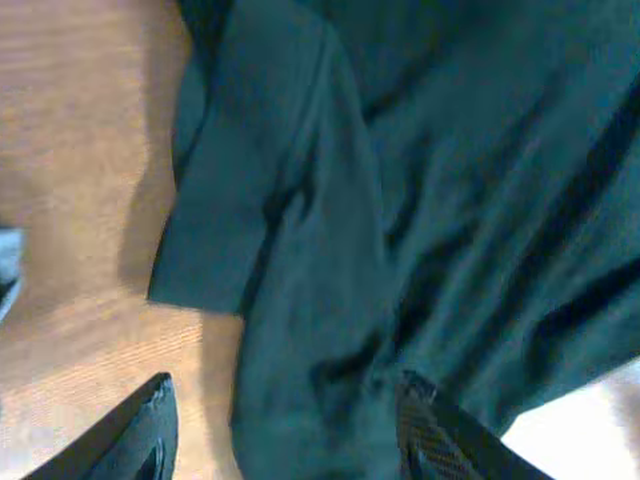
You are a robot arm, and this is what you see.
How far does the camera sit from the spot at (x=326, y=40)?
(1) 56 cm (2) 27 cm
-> (2)
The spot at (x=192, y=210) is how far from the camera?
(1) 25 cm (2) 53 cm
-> (1)
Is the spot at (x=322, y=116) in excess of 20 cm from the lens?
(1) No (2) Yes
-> (2)
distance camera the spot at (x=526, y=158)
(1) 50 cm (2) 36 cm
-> (2)
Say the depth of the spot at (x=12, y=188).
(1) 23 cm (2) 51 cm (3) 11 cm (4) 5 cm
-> (1)
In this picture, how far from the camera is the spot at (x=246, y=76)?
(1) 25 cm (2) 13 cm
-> (1)
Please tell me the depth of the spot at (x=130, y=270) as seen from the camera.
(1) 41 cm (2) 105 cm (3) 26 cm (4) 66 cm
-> (3)
